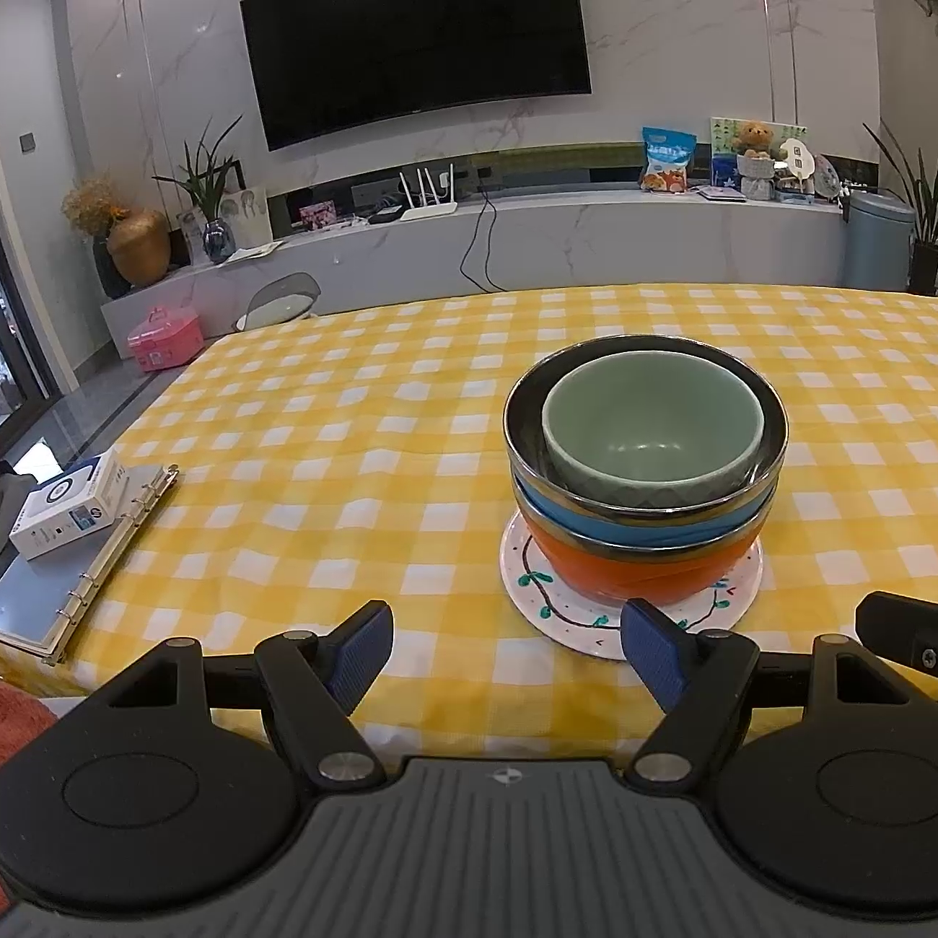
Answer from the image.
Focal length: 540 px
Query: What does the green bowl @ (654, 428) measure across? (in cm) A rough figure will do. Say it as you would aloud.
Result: eight centimetres
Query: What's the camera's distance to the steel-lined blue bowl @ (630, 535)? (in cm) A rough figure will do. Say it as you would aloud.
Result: eighteen centimetres
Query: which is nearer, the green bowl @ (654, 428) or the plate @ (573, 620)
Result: the green bowl
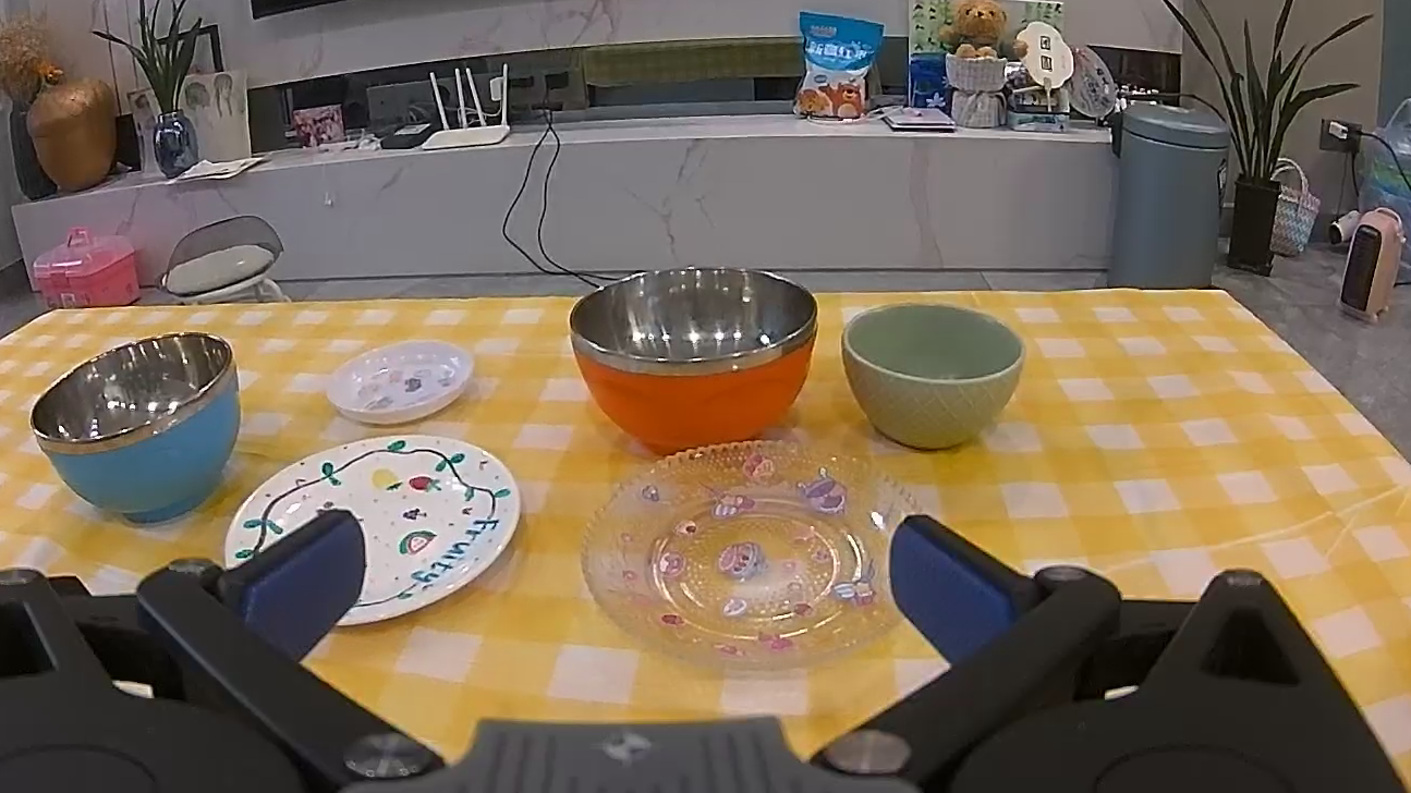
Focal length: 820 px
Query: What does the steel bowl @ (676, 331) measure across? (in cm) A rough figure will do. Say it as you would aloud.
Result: eleven centimetres
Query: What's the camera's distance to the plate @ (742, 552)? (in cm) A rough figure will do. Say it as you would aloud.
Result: thirty-three centimetres
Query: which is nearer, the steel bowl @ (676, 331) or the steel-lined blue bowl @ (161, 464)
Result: the steel-lined blue bowl
